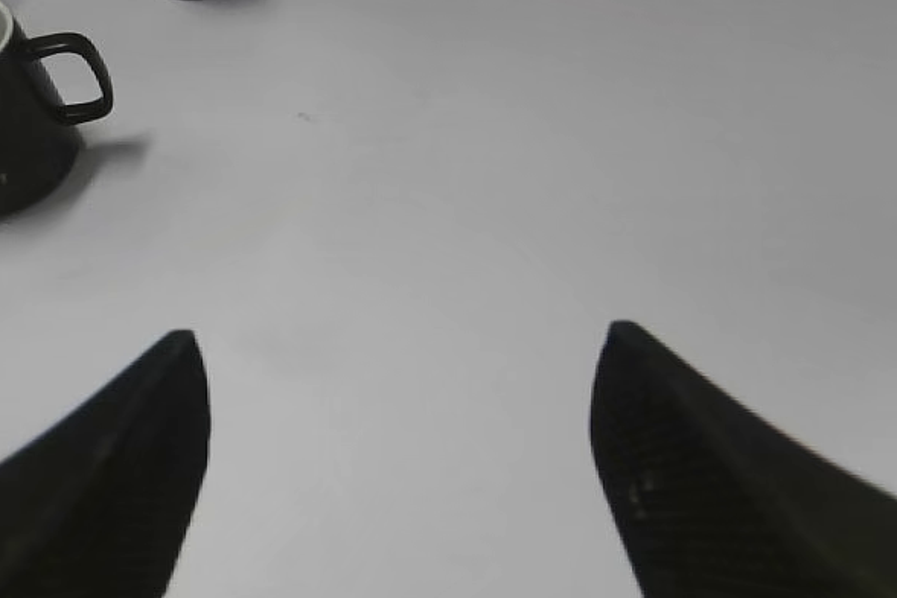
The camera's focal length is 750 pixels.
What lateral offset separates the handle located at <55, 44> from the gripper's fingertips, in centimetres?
17.1 cm left.

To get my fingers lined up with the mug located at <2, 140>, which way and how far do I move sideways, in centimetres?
19.1 cm left.

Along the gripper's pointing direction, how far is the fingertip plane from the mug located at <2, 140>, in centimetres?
~25.7 cm.

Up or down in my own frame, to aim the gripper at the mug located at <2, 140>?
Down.

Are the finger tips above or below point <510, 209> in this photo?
Below.

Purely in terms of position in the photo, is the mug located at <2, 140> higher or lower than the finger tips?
Higher.

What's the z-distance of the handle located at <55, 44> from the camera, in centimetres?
~38.0 cm.

